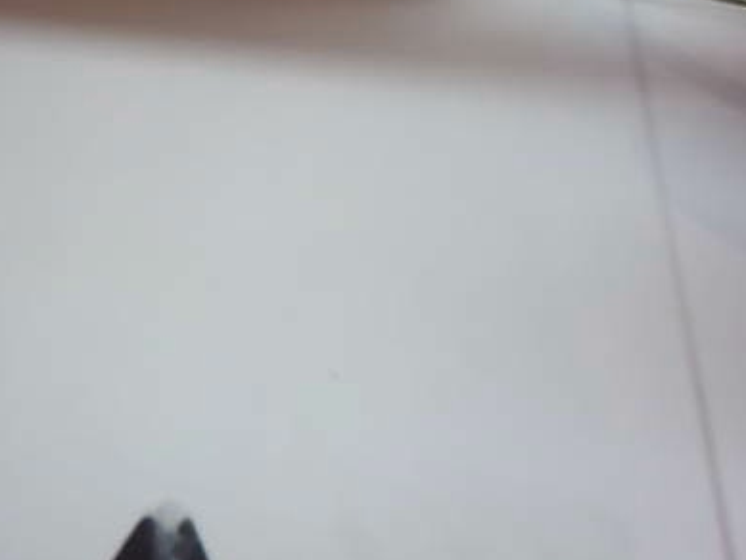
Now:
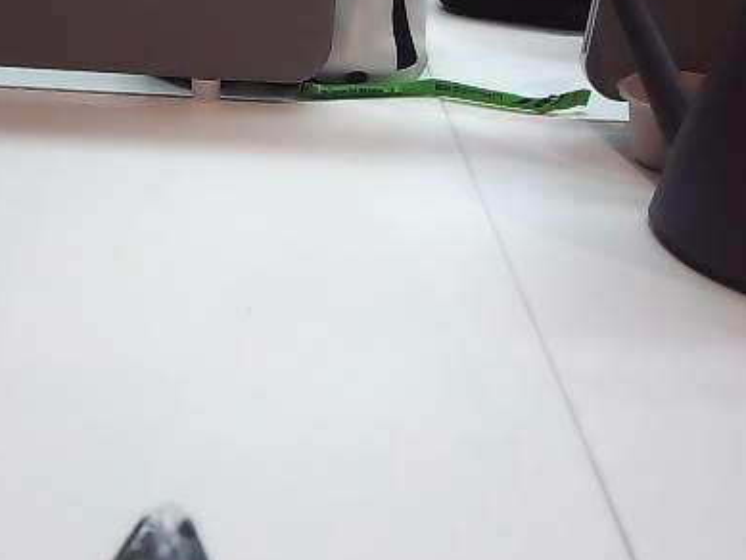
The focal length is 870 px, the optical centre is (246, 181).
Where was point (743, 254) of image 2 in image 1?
out of view
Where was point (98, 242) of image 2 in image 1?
[159, 236]
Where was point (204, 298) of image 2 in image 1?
[282, 349]
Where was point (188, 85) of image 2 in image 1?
out of view
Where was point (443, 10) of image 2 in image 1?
out of view
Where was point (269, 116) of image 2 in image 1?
[390, 2]
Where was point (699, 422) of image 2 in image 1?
out of view
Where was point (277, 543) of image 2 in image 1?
out of view
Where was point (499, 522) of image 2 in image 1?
out of view
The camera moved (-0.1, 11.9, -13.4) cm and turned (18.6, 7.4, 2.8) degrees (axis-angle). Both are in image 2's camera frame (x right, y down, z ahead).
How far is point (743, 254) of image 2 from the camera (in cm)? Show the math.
Match in image 1: out of view, so can't triangulate
Estimated depth ≈ 47.2 cm
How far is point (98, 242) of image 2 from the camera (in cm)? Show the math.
Match in image 1: (159, 236)
Lens distortion: small
Without the rotation = (159, 236) rotated by (-18.6, -7.4, -2.8) degrees = (41, 549)
Disparity in y = 549 - 242 = 307 px
Pixels from centre = 549 - 181 = 368 px
Depth = (focal length × move down - pixels from centre × move ahead) / disparity = (870 × 11.9 - 368 × (-13.4)) / 307 = (10353 - (-4931.2)) / 307 = 15284.2 / 307 = 49.8 cm
